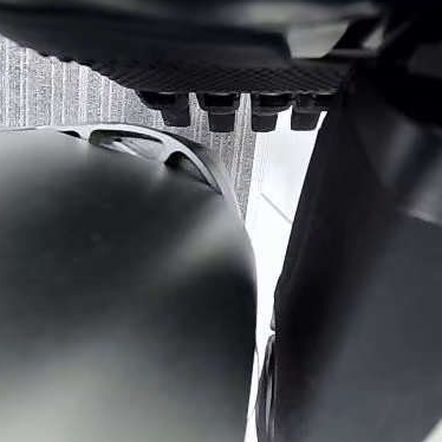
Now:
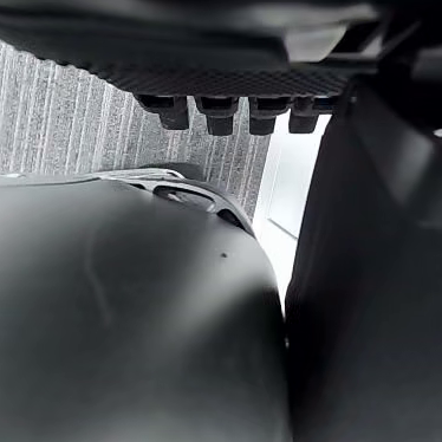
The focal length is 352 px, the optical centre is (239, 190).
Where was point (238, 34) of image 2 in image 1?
on the gripper
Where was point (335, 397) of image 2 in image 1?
on the gripper
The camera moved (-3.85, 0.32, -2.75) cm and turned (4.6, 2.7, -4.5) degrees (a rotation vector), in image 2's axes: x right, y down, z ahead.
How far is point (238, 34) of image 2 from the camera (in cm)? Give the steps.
Match in image 1: it moves with the camera, so can't triangulate
Estimated depth ≈ 5.8 cm
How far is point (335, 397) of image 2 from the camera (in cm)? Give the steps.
Match in image 1: it moves with the camera, so can't triangulate
Estimated depth ≈ 6.1 cm
